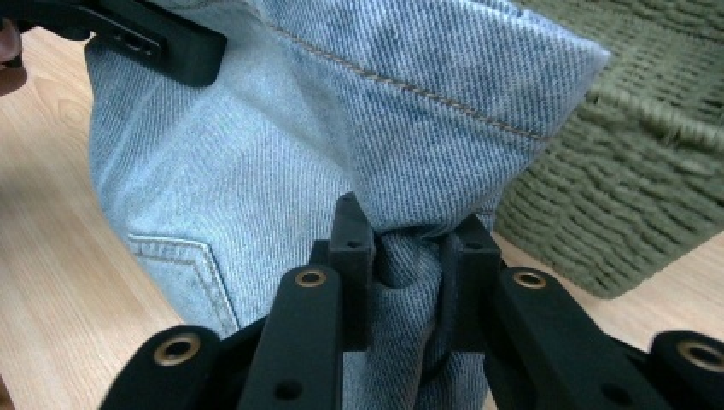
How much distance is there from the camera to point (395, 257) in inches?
3.45

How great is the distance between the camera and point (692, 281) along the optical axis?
211mm

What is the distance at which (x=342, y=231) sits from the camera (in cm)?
8.1

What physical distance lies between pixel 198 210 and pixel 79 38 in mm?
68

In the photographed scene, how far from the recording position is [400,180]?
78mm

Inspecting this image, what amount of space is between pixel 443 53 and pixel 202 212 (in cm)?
9.1

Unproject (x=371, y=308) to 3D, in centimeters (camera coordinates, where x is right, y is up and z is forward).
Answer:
(0.2, -2.2, 8.0)

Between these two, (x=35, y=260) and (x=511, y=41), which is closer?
(x=511, y=41)

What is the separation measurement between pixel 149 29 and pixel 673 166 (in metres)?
0.182

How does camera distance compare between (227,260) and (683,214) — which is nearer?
(227,260)

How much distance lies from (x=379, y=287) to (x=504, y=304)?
3.0 centimetres

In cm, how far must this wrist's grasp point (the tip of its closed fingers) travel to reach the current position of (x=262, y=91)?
5.7

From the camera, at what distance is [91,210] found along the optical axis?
0.277 meters

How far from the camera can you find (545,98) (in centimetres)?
6.9

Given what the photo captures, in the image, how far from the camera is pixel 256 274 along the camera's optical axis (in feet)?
0.351

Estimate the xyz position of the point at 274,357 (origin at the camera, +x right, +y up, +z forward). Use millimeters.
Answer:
(-12, -21, 51)

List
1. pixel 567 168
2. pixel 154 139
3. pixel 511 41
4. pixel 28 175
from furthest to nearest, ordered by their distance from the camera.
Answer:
pixel 28 175
pixel 567 168
pixel 154 139
pixel 511 41

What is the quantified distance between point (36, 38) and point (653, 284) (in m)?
0.616

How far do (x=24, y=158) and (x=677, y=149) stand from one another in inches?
17.28

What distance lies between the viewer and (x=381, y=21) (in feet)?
0.214

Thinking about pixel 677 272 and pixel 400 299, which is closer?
pixel 400 299

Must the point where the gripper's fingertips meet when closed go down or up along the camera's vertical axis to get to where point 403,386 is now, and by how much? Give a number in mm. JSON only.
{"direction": "down", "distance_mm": 35}

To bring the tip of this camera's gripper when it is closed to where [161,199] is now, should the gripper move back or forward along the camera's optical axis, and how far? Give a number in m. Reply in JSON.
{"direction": "forward", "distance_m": 0.020}

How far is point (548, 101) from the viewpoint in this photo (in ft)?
0.227

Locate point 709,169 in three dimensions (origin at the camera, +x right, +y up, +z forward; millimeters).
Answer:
(119, 12, 126)

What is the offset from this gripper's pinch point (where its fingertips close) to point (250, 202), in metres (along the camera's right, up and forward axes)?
(-0.043, 0.007, 0.001)

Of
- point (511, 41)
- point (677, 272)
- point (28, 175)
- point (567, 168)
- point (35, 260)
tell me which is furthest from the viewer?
point (28, 175)
